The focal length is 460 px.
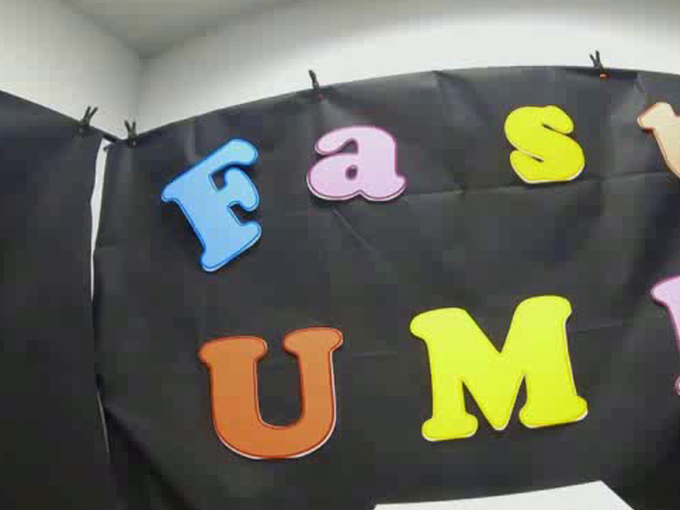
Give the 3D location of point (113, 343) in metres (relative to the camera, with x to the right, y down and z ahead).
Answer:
(-0.555, 0.220, 0.977)

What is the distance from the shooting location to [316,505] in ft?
2.634

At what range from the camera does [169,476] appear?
0.842m

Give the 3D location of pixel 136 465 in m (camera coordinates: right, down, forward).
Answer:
(-0.487, 0.534, 0.864)

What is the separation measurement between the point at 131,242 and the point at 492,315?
0.906 m

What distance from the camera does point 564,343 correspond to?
862 millimetres

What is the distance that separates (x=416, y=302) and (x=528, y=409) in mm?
355

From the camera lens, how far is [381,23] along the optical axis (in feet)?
5.792

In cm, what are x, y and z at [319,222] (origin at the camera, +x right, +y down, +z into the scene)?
(-4.7, -8.8, 105.4)

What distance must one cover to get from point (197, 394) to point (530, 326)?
0.759 metres

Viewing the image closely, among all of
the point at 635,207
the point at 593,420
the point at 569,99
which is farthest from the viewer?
the point at 569,99

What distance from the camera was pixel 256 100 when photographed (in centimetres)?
123.0

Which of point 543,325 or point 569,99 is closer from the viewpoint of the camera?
point 543,325

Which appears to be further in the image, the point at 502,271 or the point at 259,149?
the point at 259,149

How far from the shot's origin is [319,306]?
0.976 metres

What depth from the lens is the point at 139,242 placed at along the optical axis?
108.7 cm

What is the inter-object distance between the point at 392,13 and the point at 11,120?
1.604 meters

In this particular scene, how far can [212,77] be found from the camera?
1864 mm

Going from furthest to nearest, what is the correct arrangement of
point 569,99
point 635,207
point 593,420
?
1. point 569,99
2. point 635,207
3. point 593,420

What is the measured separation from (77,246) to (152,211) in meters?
0.222

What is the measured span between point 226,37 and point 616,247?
202.7 centimetres

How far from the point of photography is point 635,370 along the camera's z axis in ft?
2.594

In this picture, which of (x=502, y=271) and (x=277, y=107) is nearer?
(x=502, y=271)
